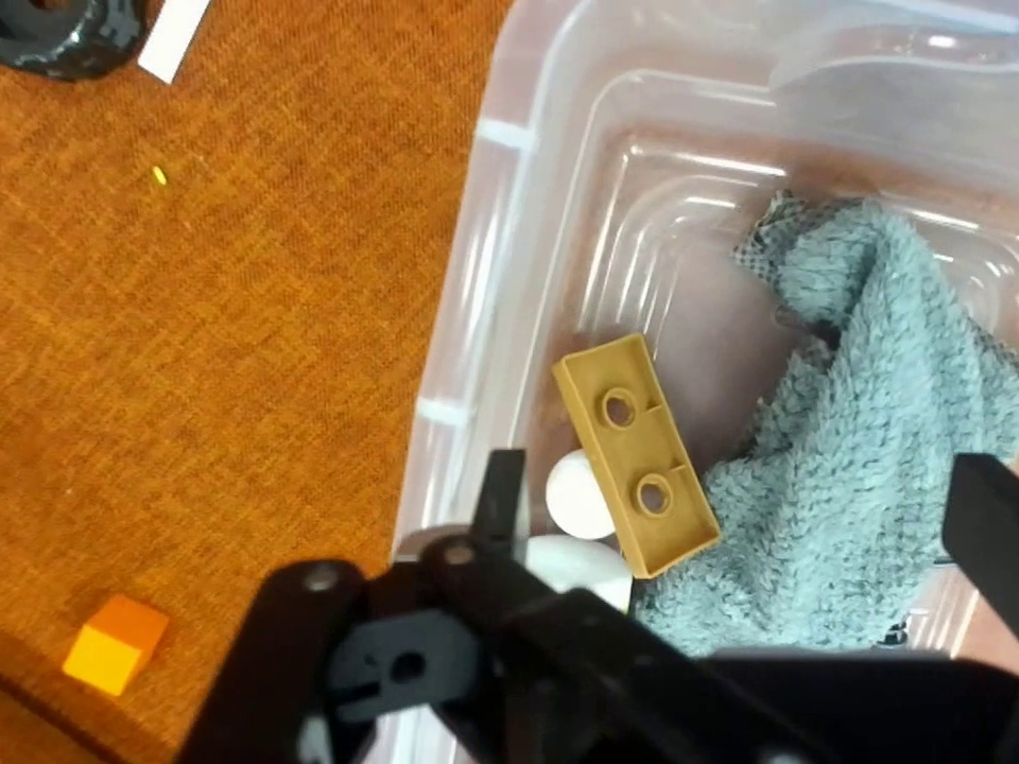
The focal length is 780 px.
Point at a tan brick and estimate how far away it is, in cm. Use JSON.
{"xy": [640, 450], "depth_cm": 30.1}
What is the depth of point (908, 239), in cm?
27.3
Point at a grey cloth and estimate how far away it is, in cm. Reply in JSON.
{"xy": [862, 434], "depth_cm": 27.5}
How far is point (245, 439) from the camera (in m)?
0.335
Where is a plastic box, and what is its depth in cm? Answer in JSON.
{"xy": [491, 308], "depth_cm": 19.6}
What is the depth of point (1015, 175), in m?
0.269
